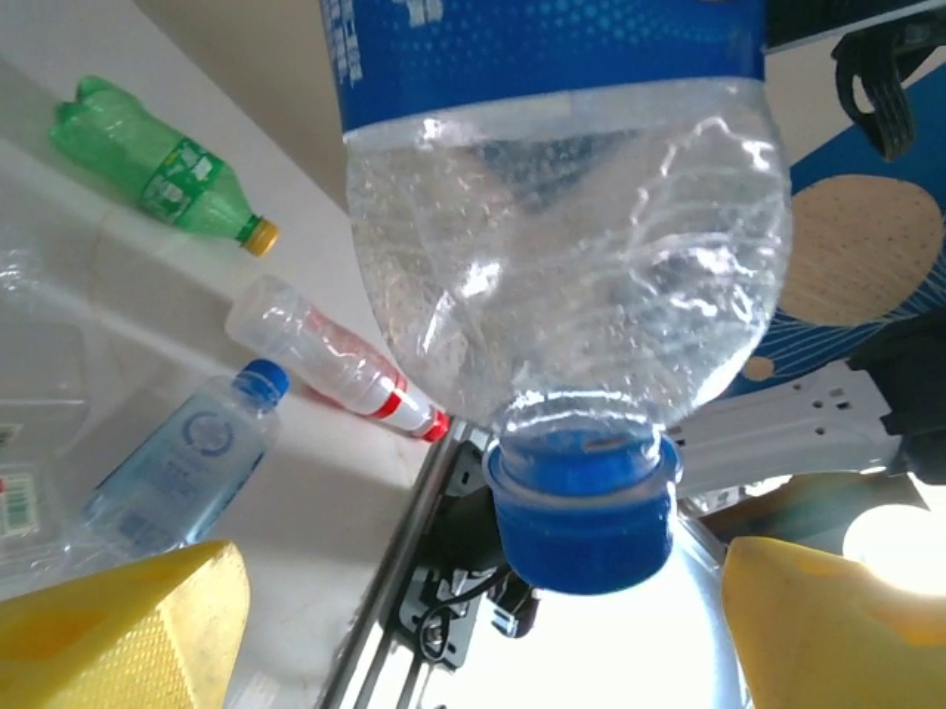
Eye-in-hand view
[INFO] Image vertical correction to aim the jaws at the blue-labelled bottle @ x=569, y=203: up
[INFO] Image vertical correction to aim the jaws at the blue label @ x=408, y=58: up
[INFO] Image vertical correction to aim the jaws at the green bottle @ x=104, y=129: up
[INFO] the green bottle @ x=104, y=129 side relative to gripper (left/right): left
[INFO] the blue-labelled bottle @ x=569, y=203 horizontal offset from tool tip: 8 mm right
